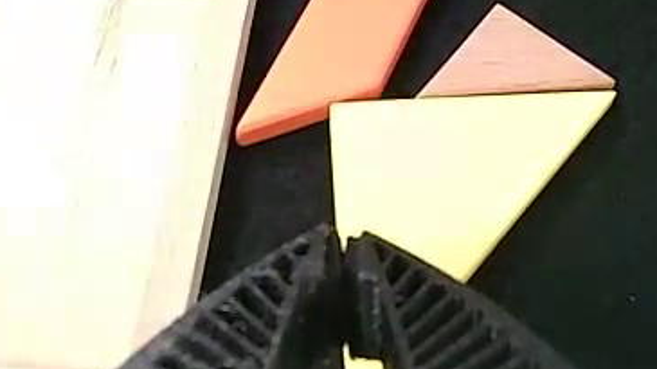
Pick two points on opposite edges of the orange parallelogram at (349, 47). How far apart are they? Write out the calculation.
Real span ≈ 2.6 cm
Edge pixels: (299, 18), (391, 71)
Span in the image = √((391 − 299)² + (71 − 18)²) = 106 px
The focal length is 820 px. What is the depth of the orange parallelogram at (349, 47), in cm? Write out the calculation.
Distance = focal length × real span ÷ span in the image = 820 × 2.6 ÷ 106 = 20.1 cm
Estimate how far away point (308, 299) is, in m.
0.112
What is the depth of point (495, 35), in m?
0.202
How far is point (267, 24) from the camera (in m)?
0.203
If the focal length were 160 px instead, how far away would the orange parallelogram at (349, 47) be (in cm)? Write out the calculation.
Distance = focal length × real span ÷ span in the image = 160 × 2.6 ÷ 106 = 3.9 cm
